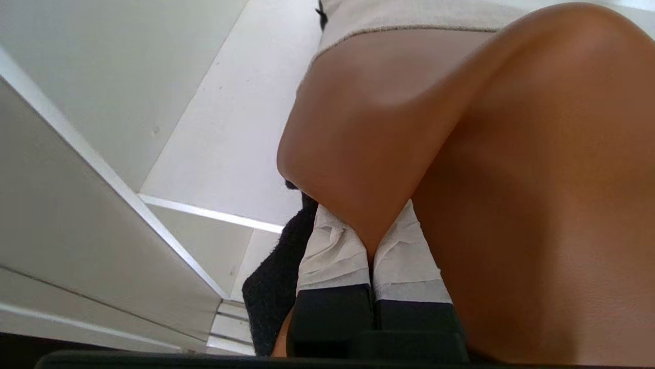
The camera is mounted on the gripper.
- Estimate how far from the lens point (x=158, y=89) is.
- Around 29.8 centimeters.
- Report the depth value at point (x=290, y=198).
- Around 31.0 centimeters.
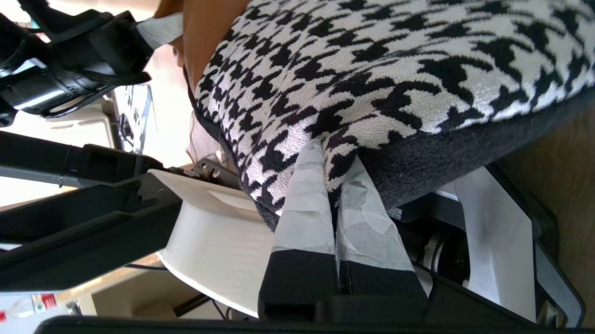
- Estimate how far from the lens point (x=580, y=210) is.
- Around 52.3 centimeters.
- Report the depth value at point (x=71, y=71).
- Around 31.8 centimeters.
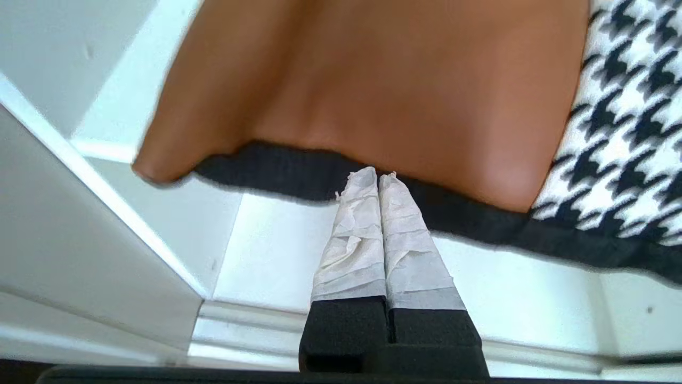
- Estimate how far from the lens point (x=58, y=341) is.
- Around 28.7 centimeters.
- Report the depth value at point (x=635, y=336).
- Around 56.4 centimeters.
